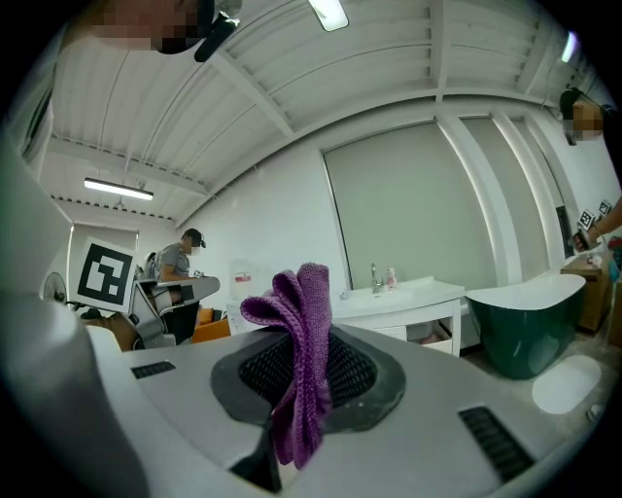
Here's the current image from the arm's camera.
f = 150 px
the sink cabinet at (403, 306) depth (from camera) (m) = 0.70
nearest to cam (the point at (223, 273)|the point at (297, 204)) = point at (297, 204)
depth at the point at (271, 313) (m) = 0.09
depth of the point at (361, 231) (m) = 1.46
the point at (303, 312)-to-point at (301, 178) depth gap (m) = 1.53
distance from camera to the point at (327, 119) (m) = 1.34
